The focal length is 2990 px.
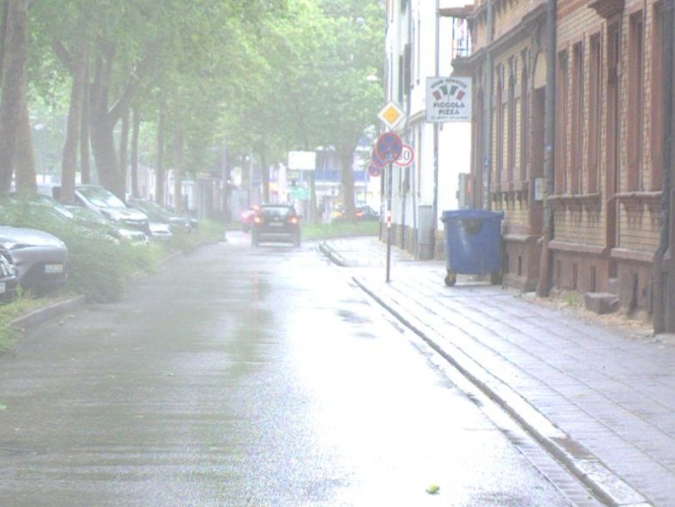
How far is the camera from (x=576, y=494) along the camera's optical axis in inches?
597

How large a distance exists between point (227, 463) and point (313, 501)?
6.41ft

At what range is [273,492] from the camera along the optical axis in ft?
47.7

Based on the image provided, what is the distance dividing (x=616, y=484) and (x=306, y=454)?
2291 millimetres

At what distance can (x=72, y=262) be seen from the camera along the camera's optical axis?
4161 centimetres

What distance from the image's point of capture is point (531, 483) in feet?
51.3

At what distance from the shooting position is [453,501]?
1456cm

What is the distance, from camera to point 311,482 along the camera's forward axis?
15194 mm

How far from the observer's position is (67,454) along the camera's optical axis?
1656 centimetres

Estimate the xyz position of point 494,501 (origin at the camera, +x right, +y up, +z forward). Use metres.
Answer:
(0.75, -1.18, 14.37)

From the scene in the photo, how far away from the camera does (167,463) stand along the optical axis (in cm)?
1615

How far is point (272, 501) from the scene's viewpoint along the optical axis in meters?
14.3

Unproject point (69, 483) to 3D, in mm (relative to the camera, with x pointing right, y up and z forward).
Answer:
(-1357, -1156, 15110)

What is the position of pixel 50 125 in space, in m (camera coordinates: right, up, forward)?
(-6.33, 2.80, 65.89)
